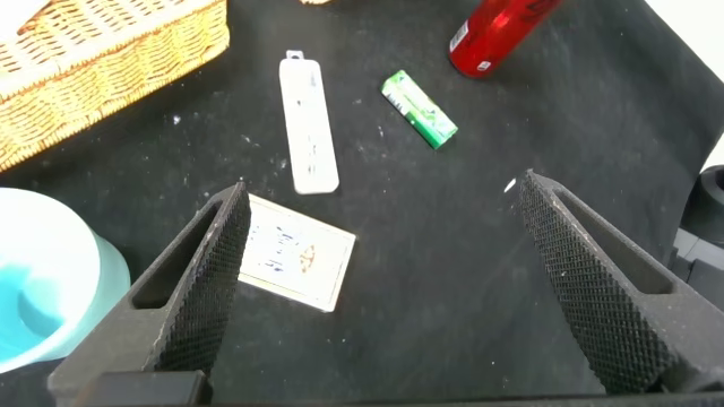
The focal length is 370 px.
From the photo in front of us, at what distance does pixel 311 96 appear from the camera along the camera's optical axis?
12.81 inches

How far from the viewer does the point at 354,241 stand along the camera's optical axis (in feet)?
0.947

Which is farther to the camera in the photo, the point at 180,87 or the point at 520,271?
the point at 520,271

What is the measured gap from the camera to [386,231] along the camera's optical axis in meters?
0.318

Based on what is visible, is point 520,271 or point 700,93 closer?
point 520,271

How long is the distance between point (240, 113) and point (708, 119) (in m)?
0.660

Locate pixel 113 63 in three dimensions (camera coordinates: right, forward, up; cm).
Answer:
(-15.9, 23.9, 9.1)

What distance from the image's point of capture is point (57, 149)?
0.834ft

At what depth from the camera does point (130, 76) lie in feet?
0.851

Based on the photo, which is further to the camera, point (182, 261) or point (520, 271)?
point (520, 271)

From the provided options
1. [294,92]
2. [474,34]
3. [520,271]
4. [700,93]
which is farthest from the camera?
[700,93]

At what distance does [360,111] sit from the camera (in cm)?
34.9

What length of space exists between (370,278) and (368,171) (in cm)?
9.6

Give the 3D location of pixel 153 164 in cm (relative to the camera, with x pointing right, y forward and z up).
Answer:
(-15.1, 27.3, 2.8)

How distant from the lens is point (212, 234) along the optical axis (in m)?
0.090

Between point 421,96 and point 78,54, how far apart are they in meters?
0.269

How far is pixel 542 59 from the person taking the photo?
46.1cm

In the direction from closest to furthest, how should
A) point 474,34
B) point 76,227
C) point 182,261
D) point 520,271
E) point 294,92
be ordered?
point 182,261 → point 76,227 → point 294,92 → point 520,271 → point 474,34

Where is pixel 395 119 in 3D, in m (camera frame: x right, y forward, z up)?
(0.040, 0.360, 0.081)

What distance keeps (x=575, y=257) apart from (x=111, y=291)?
20.8 centimetres

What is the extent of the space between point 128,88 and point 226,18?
11.7 centimetres

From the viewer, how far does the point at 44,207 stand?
0.166 metres

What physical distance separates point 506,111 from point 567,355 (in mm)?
258
